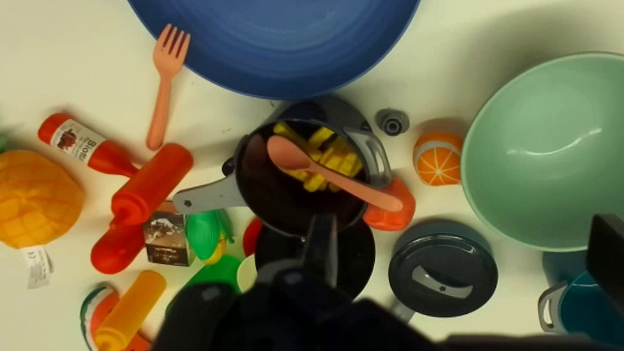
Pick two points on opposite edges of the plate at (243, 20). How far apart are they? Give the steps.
Actual size ~ 22.1 cm
Endpoints: (140, 20), (411, 20)
Apparent size = 411 - 140 = 271 px
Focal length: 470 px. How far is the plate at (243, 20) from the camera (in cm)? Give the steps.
Distance from the camera = focal length * actual size / apparent size = 470 * 22.1 / 271 = 38.3 cm
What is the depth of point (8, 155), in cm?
46.2
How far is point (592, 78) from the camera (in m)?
0.380
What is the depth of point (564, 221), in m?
0.406
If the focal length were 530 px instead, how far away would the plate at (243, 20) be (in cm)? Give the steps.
Distance from the camera = focal length * actual size / apparent size = 530 * 22.1 / 271 = 43.2 cm
